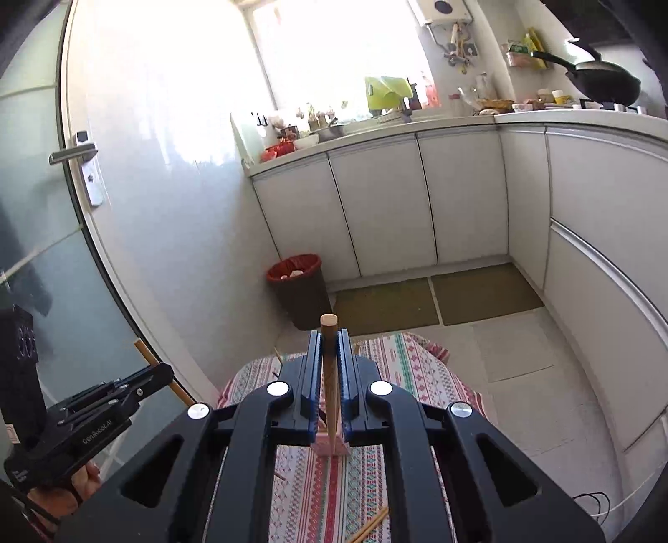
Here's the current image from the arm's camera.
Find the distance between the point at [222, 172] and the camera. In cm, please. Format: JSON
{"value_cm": 96.3}
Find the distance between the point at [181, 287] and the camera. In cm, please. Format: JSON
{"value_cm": 70.3}
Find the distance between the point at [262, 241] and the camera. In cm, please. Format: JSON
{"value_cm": 122.7}
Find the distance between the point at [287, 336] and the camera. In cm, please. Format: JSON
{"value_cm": 121.5}
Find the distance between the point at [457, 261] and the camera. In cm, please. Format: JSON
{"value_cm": 120.1}
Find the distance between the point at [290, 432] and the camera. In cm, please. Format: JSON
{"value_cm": 6.3}
